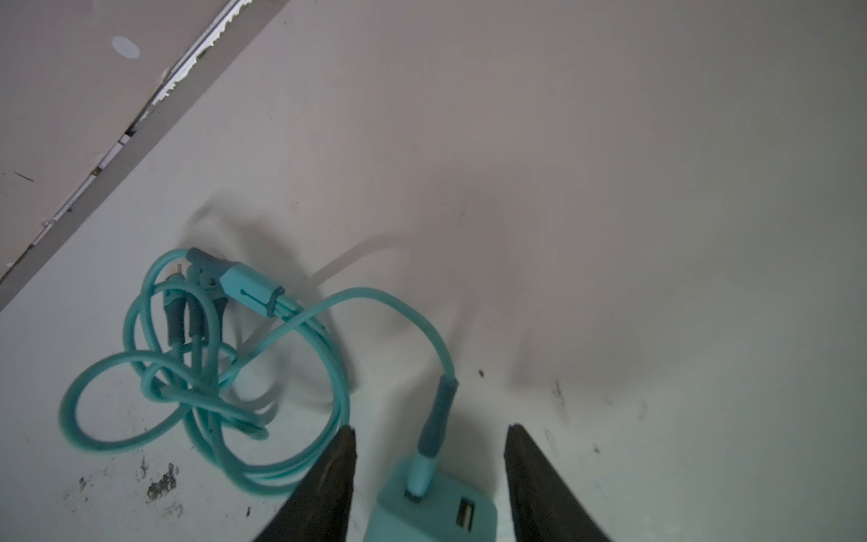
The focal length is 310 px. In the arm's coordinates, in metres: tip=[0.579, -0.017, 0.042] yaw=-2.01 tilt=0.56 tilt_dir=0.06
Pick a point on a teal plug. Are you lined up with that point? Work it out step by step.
Teal plug: at (434, 511)
Where the gripper would land: (432, 432)
Gap right in the image ≈ 0.000 m
Gap up in the image ≈ -0.024 m
Image right, in the arm's axes = (cos(yaw), sin(yaw)) = (cos(-2.01), sin(-2.01)) = (-0.425, -0.905)
Image up, in the arm's axes = (-sin(yaw), cos(yaw)) = (0.905, -0.425)
Move = gap right × image right + gap up × image up = 0.000 × (-0.425, -0.905) + (-0.024) × (0.905, -0.425) = (-0.022, 0.010) m
New position = tip + move = (0.579, -0.017) + (-0.022, 0.010) = (0.557, -0.007) m
Distance to move = √((-0.022)² + 0.010²) = 0.024 m
Lined up (within 0.02 m)? 0.024 ≥ 0.02, so no
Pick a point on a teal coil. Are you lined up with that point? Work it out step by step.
Teal coil: at (206, 357)
Where the gripper would land: (432, 432)
Gap right in the image ≈ -0.089 m
Gap up in the image ≈ 0.018 m
Image right, in the arm's axes = (cos(yaw), sin(yaw)) = (cos(-2.01), sin(-2.01)) = (-0.425, -0.905)
Image up, in the arm's axes = (-sin(yaw), cos(yaw)) = (0.905, -0.425)
Move = gap right × image right + gap up × image up = -0.089 × (-0.425, -0.905) + 0.018 × (0.905, -0.425) = (0.054, 0.073) m
New position = tip + move = (0.579, -0.017) + (0.054, 0.073) = (0.633, 0.056) m
Distance to move = √(0.054² + 0.073²) = 0.091 m
Lined up (within 0.02 m)? 0.091 ≥ 0.02, so no
